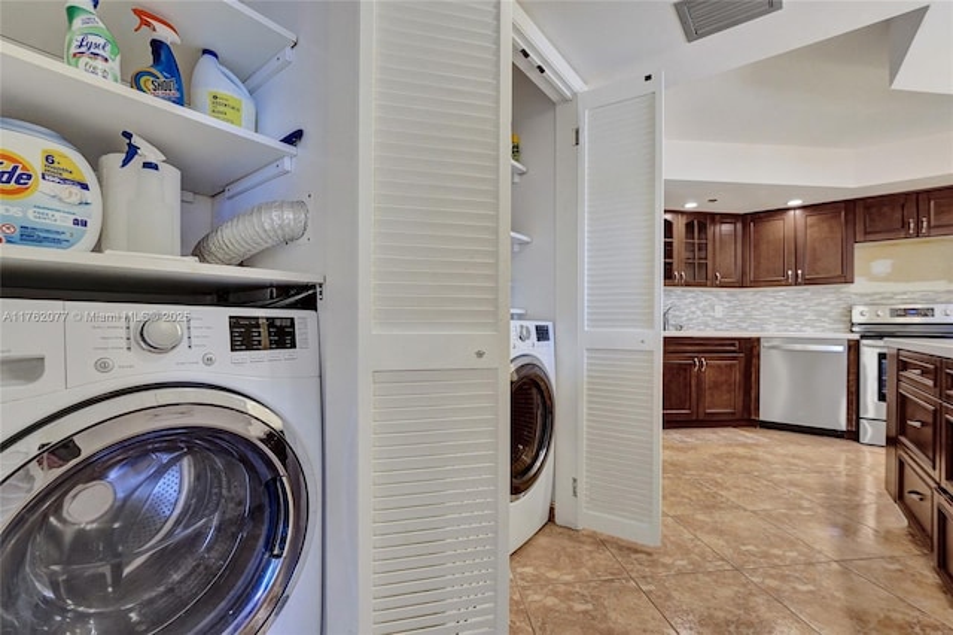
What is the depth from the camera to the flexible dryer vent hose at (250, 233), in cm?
110.4
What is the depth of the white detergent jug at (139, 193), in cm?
98.6
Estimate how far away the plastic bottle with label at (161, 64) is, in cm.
108.0
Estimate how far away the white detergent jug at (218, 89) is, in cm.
114.9
